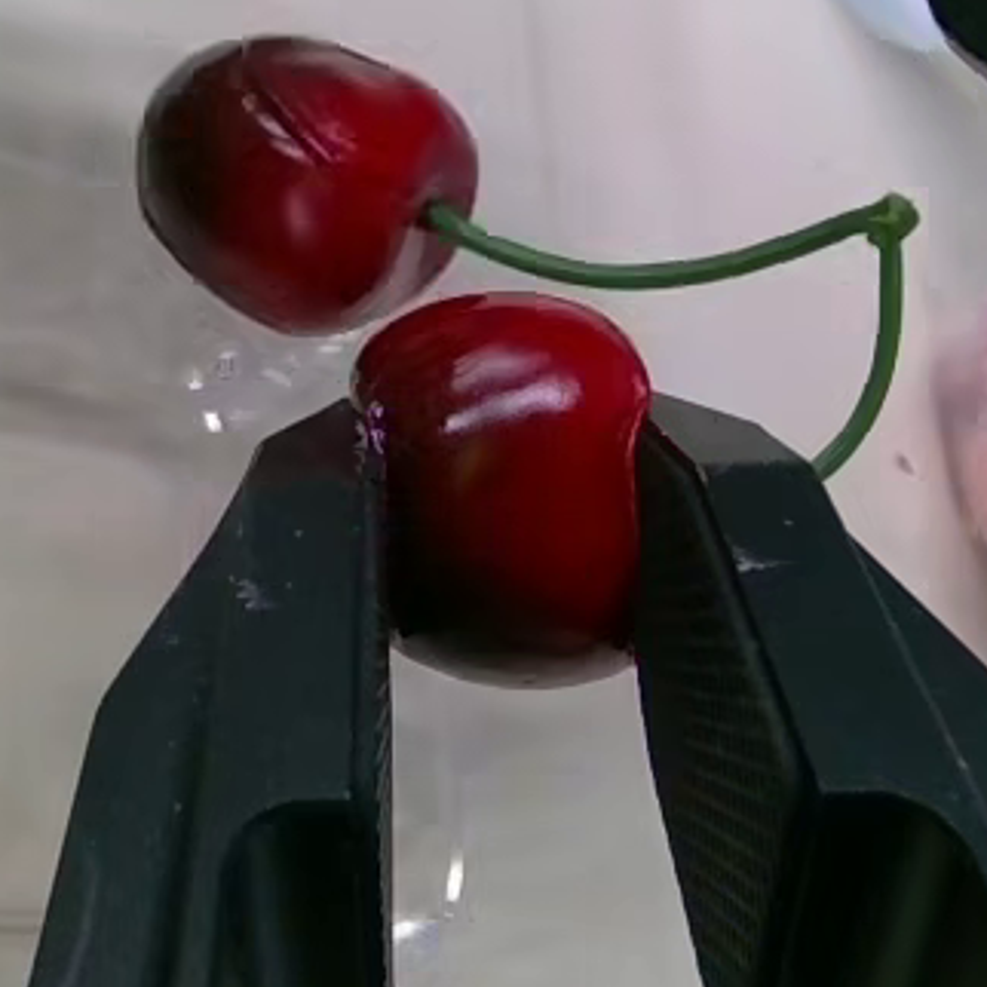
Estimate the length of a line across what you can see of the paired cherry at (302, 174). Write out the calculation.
Physical span ≈ 2.6 cm
Endpoints: (246, 315), (351, 53)
Span in the image = √((351 - 246)² + (315 - 53)²) = 282 px
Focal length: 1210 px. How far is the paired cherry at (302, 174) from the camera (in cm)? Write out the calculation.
Depth = focal length · physical span / span in the image = 1210 · 2.6 / 282 = 11.2 cm
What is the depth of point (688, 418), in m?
0.091
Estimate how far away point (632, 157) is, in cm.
40.6
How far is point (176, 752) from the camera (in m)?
0.062
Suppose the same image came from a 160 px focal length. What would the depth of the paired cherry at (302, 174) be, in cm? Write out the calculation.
Depth = focal length · physical span / span in the image = 160 · 2.6 / 282 = 1.5 cm
